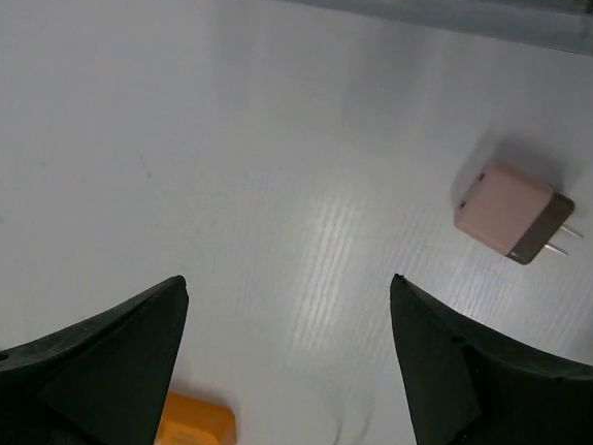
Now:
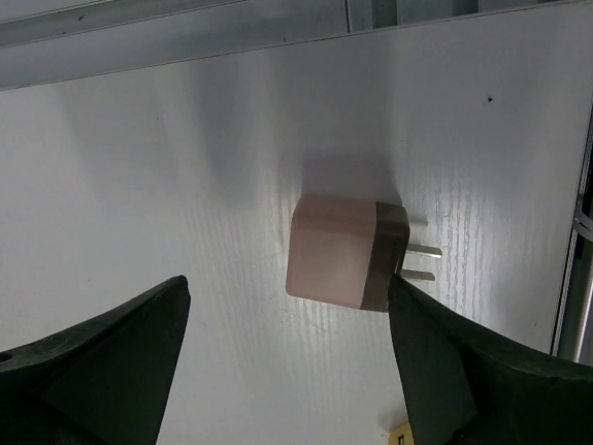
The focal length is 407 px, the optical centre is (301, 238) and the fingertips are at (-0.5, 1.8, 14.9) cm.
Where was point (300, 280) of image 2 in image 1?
[471, 219]
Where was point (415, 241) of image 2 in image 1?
[568, 223]
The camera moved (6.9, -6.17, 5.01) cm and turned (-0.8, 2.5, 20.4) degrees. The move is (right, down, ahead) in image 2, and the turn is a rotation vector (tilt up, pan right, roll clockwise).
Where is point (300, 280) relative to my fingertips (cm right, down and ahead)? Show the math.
In image 1: (471, 219)
Lens distortion: small
With the camera's turn undone = (471, 219) rotated by (0.8, -2.5, -20.4) degrees = (433, 160)
Parallax in x = 433 - 300 = 133 px
Pixels from centre = 433 - 301 = 132 px
Depth = (focal length * move right - pixels from centre * move ahead) / parallax = (407 * 6.9 - 132 * 5.01) / 133 = (2808.3 - 661.32) / 133 = 2146.98 / 133 = 16.1 cm
Right of the camera = (x - centre x) * depth / focal length = (300 - 301) * 16.1 / 407 = 0.0 cm
Down from the camera = (y - centre y) * depth / focal length = (280 - 238) * 16.1 / 407 = 1.7 cm
From the fingertips = (right, down, depth) - fingertips = (0.0, 1.7, 16.1) - (-0.5, 1.8, 14.9) = (0.5, -0.1, 1.2) cm
If I closed now, would that point be between the fingertips? maybe
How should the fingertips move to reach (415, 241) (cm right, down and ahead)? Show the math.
In image 1: (568, 223)
Lens distortion: small
With the camera's turn undone = (568, 223) rotated by (0.8, -2.5, -20.4) degrees = (522, 131)
Parallax in y = 131 - 241 = -110 px
Pixels from centre = 131 - 238 = -107 px
Depth = (focal length * move down - pixels from centre * move ahead) / parallax = (407 * (-6.17) - (-107) * 5.01) / (-110) = (-2511.19 - (-536.07)) / (-110) = -1975.12 / (-110) = 18.0 cm
Right of the camera = (x - centre x) * depth / focal length = (415 - 301) * 18.0 / 407 = 5.0 cm
Down from the camera = (y - centre y) * depth / focal length = (241 - 238) * 18.0 / 407 = 0.1 cm
From the fingertips = (right, down, depth) - fingertips = (5.0, 0.1, 18.0) - (-0.5, 1.8, 14.9) = (5.5, -1.7, 3.1) cm
If I closed now, would that point be between the fingertips? no
